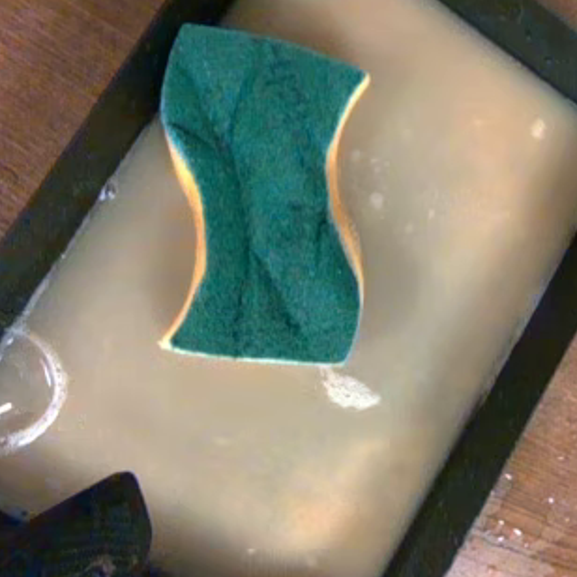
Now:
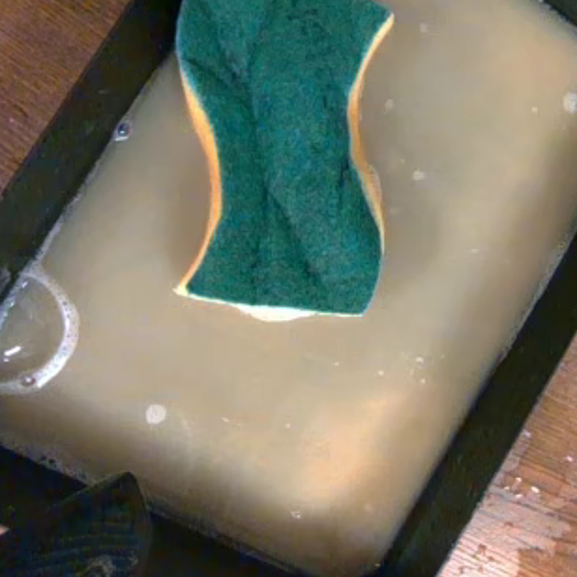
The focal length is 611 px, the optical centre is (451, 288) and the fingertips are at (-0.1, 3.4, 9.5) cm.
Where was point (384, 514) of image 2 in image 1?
[368, 559]
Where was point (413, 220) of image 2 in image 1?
[391, 270]
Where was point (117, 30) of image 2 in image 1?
[106, 95]
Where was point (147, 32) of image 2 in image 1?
[133, 98]
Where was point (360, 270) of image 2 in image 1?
[339, 320]
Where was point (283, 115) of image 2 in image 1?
[263, 175]
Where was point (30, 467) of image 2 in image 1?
[10, 522]
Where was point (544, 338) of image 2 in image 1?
[523, 380]
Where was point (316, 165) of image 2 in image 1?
[294, 221]
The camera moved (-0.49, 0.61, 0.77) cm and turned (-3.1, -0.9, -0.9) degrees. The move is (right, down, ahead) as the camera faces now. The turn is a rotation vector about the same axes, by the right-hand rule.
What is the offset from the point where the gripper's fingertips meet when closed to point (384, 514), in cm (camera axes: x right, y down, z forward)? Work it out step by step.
In image 1: (368, 559)
Lens distortion: small
Without the rotation = (368, 559) rotated by (3.1, 0.9, 0.9) degrees = (376, 519)
Shift in x = 376 - 384 = -8 px, too small to triangulate
Estimated depth ~ 25.6 cm
Right of the camera = (x - centre x) * depth / focal length = (384 - 451) * 25.6 / 611 = -2.8 cm
Down from the camera = (y - centre y) * depth / focal length = (514 - 288) * 25.6 / 611 = 9.5 cm
From the fingertips = (right, down, depth) - fingertips = (-2.8, 9.5, 25.6) - (-0.1, 3.4, 9.5) = (-2.7, 6.1, 16.1) cm
Between the fingers? no
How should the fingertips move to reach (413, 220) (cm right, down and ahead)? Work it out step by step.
In image 1: (391, 270)
Lens distortion: small, but there's too little parallax to triangulate reliably
Estimated depth ~ 25.1 cm
Right of the camera = (x - centre x) * depth / focal length = (413 - 451) * 25.1 / 611 = -1.6 cm
Down from the camera = (y - centre y) * depth / focal length = (220 - 288) * 25.1 / 611 = -2.8 cm
From the fingertips = (right, down, depth) - fingertips = (-1.6, -2.8, 25.1) - (-0.1, 3.4, 9.5) = (-1.5, -6.2, 15.6) cm
Between the fingers? no
